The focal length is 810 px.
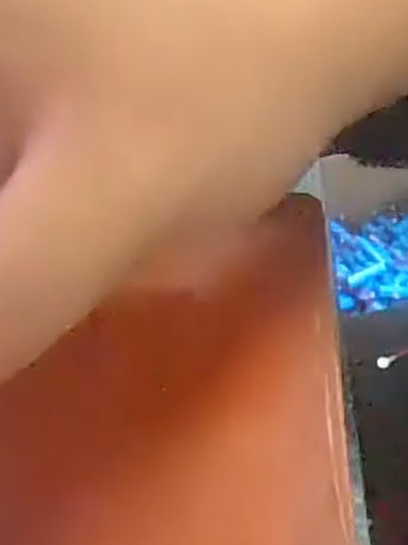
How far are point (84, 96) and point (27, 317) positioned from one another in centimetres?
3.3

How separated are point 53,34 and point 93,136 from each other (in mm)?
17

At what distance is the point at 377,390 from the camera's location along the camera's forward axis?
1.381 feet

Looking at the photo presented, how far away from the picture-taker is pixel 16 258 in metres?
0.115

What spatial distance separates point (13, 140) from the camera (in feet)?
0.414

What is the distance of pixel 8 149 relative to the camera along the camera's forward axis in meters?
0.127

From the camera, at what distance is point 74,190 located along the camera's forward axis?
11.7 cm

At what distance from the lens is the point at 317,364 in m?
0.200

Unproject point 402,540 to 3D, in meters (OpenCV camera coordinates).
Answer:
(0.097, 0.131, 0.412)

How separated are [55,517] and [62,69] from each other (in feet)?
0.365

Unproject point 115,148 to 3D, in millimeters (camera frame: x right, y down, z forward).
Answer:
(-13, -18, 119)

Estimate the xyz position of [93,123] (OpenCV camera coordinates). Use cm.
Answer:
(-1.6, -2.2, 11.9)

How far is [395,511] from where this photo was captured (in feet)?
1.361

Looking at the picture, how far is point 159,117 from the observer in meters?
0.123

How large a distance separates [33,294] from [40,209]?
0.48 inches

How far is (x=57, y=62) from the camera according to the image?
120 mm
